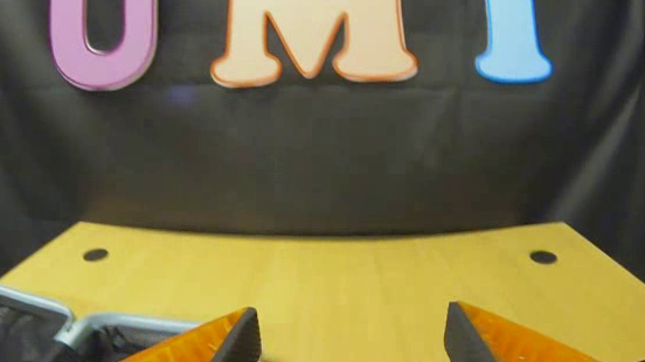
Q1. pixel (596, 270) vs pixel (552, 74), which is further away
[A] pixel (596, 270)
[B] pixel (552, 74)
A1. [B]

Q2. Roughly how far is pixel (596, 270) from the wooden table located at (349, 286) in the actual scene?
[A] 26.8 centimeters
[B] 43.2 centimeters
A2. [B]

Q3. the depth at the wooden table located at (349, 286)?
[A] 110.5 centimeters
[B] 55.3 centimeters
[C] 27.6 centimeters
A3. [B]

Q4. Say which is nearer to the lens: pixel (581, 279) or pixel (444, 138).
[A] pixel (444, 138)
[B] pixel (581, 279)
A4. [B]

